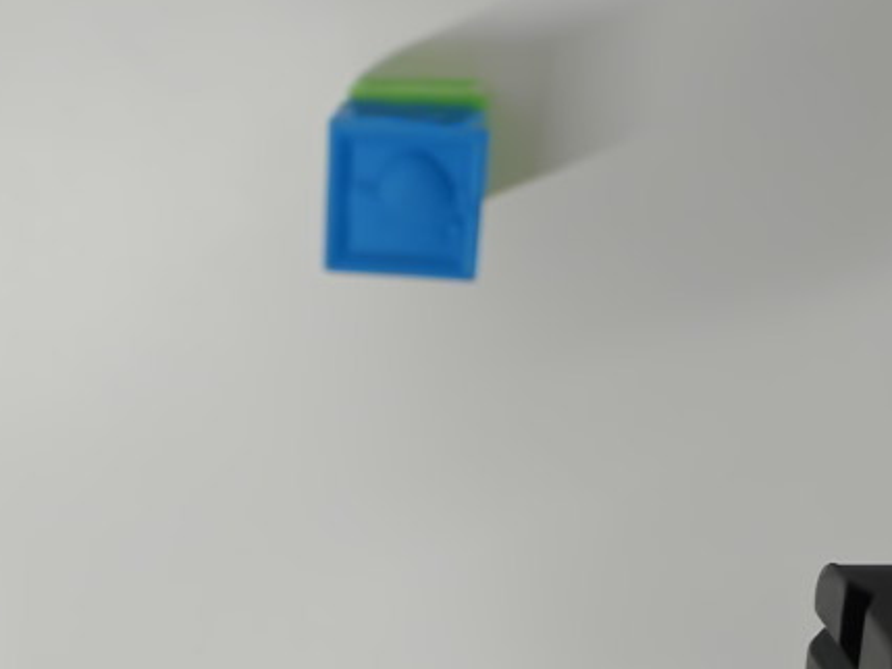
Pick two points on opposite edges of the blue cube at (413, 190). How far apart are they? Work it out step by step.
Actual size ~ 5.3 cm
Opposite edges: (330, 186), (483, 194)
Size in the image = sqrt((483 - 330)**2 + (194 - 186)**2) = 153 px
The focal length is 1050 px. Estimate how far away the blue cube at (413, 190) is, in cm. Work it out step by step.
Distance = focal length * actual size / size in the image = 1050 * 5.3 / 153 = 36.4 cm
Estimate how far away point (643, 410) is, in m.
0.493
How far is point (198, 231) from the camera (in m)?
0.469
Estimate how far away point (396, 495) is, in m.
0.506
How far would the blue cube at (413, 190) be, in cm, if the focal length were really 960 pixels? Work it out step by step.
Distance = focal length * actual size / size in the image = 960 * 5.3 / 153 = 33.3 cm
